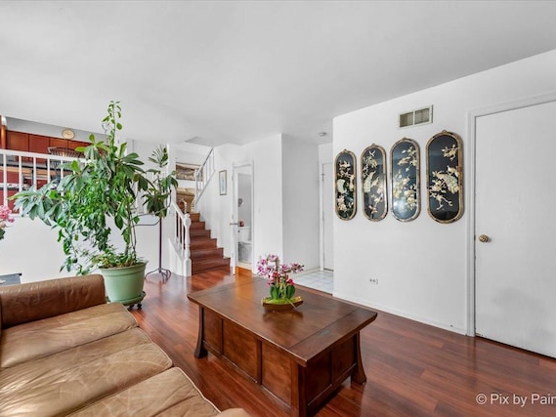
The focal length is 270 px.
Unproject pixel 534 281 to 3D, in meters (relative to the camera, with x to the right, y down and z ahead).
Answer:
(2.07, 0.59, 2.16)

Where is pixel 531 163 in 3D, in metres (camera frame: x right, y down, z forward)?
(2.06, -0.37, 2.18)

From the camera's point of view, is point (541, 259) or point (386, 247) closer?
point (541, 259)

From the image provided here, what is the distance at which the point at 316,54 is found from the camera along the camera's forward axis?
2129 millimetres

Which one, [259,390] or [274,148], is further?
[274,148]

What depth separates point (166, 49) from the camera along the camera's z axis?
2.04 meters

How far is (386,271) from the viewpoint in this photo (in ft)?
9.98

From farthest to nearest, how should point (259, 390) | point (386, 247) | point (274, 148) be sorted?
point (274, 148) > point (386, 247) > point (259, 390)

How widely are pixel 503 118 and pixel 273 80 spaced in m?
2.06

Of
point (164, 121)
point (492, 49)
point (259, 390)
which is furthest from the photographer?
point (164, 121)

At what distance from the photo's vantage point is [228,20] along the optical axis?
1.76 metres

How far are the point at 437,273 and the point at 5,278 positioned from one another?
4124 millimetres

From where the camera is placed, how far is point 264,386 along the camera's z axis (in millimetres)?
1667

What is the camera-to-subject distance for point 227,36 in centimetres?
191

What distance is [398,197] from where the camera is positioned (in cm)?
294

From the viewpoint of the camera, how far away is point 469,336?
2.44 meters

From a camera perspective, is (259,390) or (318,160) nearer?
(259,390)

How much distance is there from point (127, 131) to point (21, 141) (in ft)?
9.61

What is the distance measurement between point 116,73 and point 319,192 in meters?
3.54

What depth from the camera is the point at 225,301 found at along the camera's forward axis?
6.61 ft

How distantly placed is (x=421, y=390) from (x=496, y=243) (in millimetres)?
1445

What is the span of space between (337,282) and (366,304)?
17.9 inches

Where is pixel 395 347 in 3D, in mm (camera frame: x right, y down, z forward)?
(1002, 1187, 2281)
